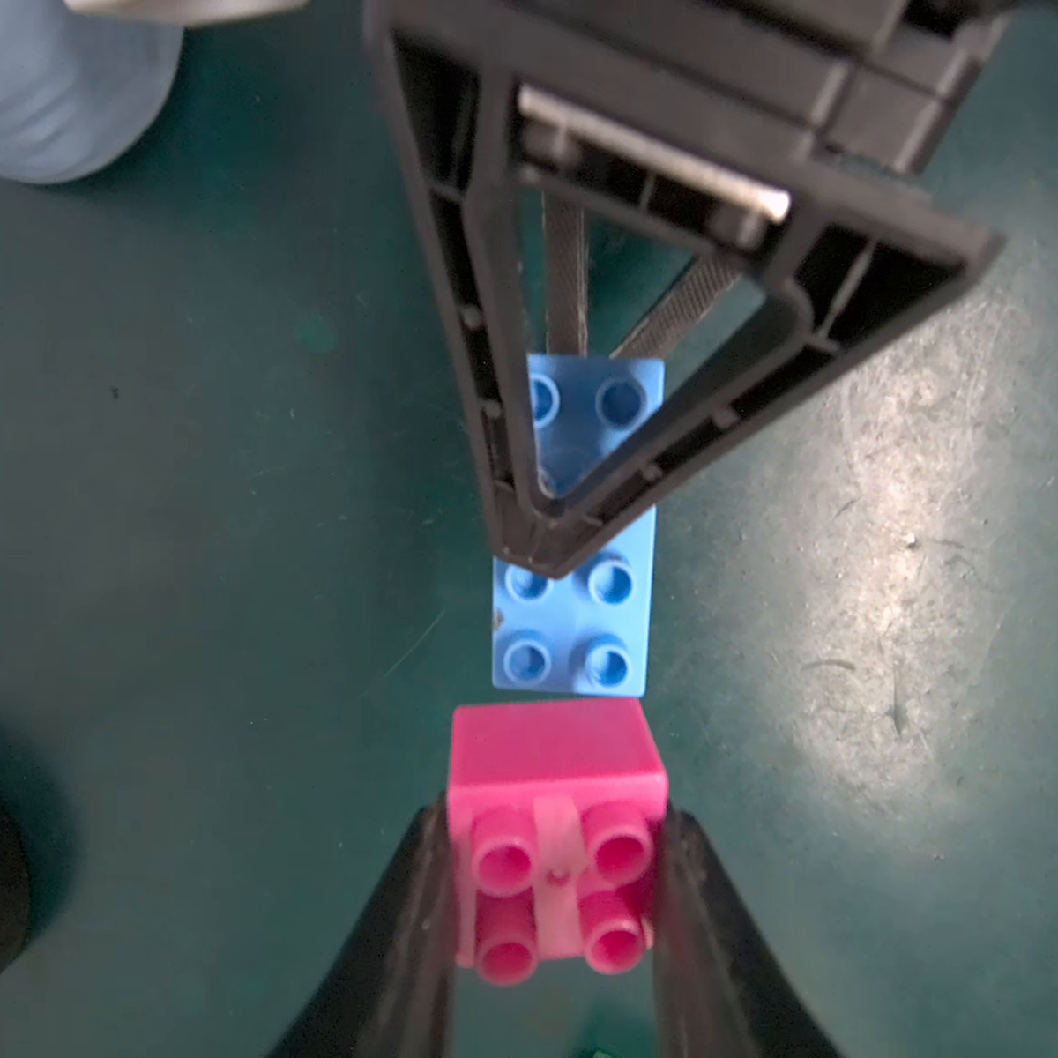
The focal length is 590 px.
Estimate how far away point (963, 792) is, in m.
0.20
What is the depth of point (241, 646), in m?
0.20
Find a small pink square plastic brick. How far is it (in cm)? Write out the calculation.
Location: (560, 780)
Edge pixels: (453, 848), (657, 834)
Size in pixels = sqrt((657 - 453)^2 + (848 - 834)^2) = 204 px
True size ≈ 2.8 cm
Depth = focal length * true size / size in pixels = 590 * 2.8 / 204 = 8.1 cm
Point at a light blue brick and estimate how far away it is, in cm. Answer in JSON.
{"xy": [571, 629], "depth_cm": 11.8}
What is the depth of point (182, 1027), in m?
0.24
